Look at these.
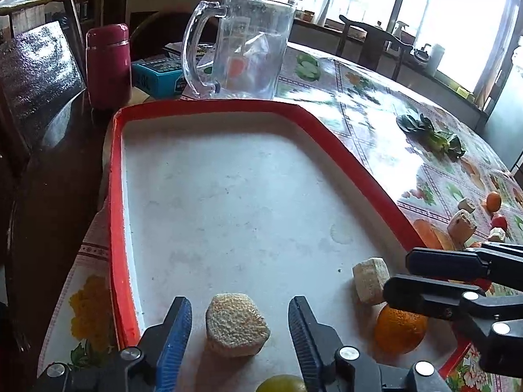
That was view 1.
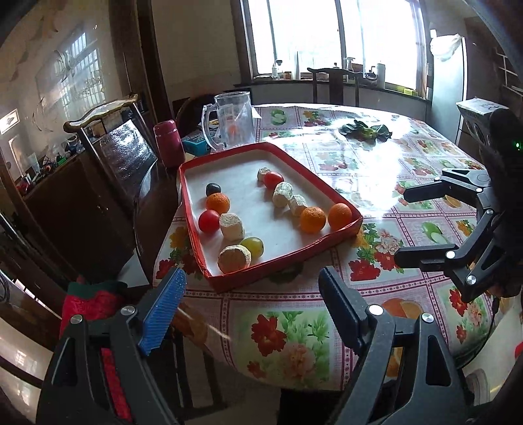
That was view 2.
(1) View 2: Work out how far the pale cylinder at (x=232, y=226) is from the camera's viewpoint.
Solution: 9.6 inches
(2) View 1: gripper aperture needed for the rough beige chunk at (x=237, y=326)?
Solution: 1.0 inches
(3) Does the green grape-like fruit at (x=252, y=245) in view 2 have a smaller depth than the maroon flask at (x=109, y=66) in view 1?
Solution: Yes
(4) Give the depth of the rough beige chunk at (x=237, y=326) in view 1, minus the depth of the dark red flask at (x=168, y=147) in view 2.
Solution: -15.5 inches
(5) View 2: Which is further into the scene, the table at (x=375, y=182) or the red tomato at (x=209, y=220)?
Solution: The table
